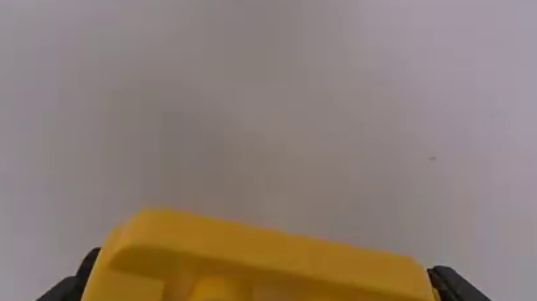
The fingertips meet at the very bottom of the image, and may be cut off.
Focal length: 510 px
[INFO] planar fingertip move to the yellow block at pixel 265,247: 0.1 centimeters right, then 1.8 centimeters up
